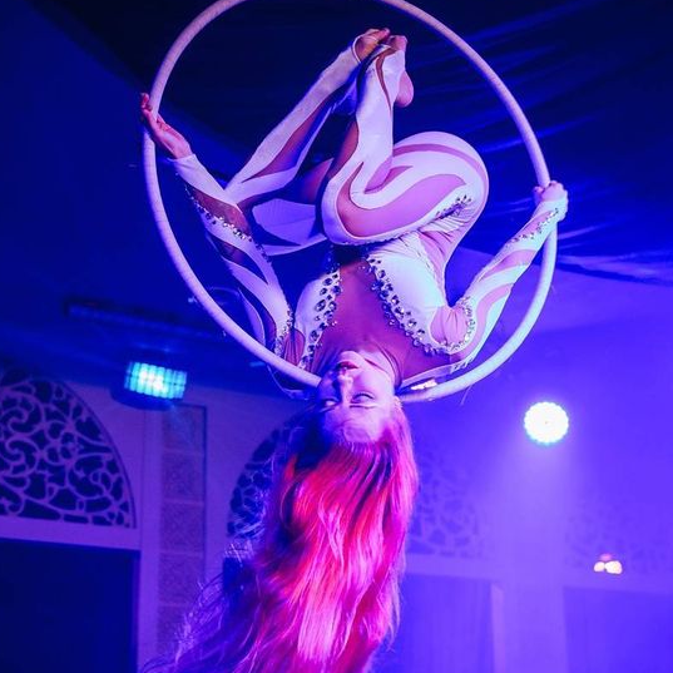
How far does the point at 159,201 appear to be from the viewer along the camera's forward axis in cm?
209

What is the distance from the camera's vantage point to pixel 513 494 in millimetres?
6833

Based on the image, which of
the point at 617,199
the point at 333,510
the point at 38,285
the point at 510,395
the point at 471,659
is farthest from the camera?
the point at 471,659

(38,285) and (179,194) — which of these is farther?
(38,285)

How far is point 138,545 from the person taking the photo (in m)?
5.48

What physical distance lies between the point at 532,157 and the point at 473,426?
4.55 meters

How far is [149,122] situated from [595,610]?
26.2ft

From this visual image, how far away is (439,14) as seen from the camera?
8.60ft

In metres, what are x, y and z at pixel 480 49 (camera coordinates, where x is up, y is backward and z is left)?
(0.69, -2.70, -0.35)

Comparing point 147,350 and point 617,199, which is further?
point 147,350

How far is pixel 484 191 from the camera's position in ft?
7.95

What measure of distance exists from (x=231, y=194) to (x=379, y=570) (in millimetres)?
790

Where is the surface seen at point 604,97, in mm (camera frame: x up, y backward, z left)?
(623, -2928, -698)

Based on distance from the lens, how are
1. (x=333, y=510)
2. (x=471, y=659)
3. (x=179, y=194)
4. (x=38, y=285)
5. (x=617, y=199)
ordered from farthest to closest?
(x=471, y=659) > (x=38, y=285) > (x=179, y=194) > (x=617, y=199) > (x=333, y=510)

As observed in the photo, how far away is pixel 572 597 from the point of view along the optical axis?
374 inches

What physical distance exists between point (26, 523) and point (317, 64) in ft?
10.5

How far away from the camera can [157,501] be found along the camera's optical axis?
18.4ft

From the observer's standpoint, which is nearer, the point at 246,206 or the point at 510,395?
the point at 246,206

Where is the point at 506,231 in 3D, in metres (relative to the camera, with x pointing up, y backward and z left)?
(0.31, -3.31, -0.50)

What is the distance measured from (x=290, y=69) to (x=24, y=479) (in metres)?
3.16

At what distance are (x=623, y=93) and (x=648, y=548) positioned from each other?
5152 mm

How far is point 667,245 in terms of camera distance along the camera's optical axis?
345cm

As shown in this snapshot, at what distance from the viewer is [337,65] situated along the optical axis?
223 centimetres
